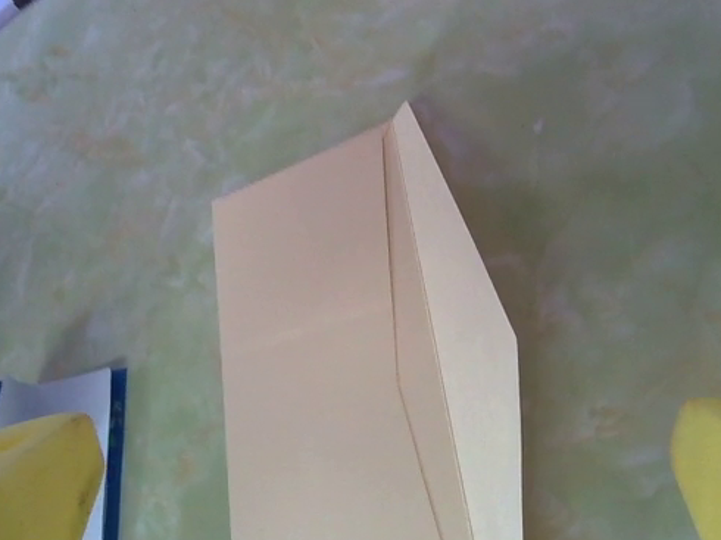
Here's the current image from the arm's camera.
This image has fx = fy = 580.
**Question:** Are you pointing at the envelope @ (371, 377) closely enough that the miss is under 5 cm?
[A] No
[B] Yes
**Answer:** [A]

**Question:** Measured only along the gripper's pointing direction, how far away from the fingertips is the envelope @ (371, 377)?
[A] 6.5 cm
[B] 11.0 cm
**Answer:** [B]

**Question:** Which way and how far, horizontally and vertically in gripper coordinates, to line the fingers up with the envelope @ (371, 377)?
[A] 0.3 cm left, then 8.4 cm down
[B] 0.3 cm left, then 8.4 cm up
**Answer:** [A]

